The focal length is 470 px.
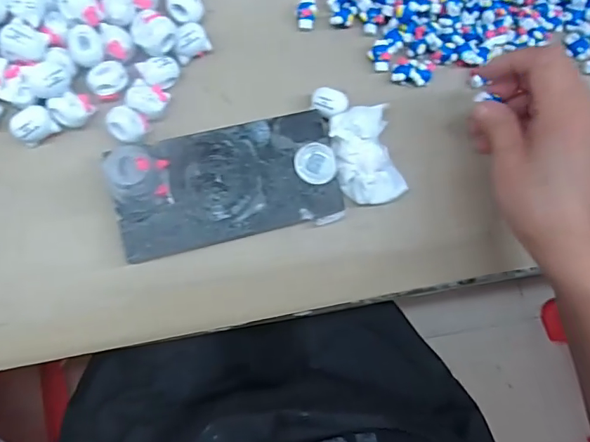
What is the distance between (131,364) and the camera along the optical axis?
429 millimetres

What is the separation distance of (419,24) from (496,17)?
6.1 cm

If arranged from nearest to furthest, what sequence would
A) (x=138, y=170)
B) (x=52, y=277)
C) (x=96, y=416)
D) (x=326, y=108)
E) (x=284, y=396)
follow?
(x=138, y=170) < (x=52, y=277) < (x=326, y=108) < (x=284, y=396) < (x=96, y=416)

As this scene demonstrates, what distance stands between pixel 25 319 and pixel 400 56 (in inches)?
12.61

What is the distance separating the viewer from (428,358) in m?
0.486

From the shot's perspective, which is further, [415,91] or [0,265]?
[415,91]

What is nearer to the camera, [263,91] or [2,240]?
[2,240]

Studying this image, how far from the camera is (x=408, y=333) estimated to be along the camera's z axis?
494mm

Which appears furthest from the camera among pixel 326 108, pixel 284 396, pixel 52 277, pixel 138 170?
pixel 284 396

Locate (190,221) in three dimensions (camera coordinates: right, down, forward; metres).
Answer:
(-0.068, 0.000, 0.298)

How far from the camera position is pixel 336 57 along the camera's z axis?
14.12 inches

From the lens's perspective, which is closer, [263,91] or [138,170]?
[138,170]

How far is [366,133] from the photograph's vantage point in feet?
1.063

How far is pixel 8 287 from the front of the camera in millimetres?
286

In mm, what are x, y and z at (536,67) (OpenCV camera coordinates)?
(143, -92, 289)

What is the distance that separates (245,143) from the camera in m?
0.315

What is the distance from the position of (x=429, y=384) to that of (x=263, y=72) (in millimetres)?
316

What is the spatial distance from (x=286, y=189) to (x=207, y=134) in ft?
0.210

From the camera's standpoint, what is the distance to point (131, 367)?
427 mm

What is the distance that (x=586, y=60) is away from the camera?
38.9 cm

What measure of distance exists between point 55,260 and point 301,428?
0.687ft

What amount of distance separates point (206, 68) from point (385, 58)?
0.133 meters

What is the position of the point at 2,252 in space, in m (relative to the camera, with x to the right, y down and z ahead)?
(-0.185, 0.020, 0.286)
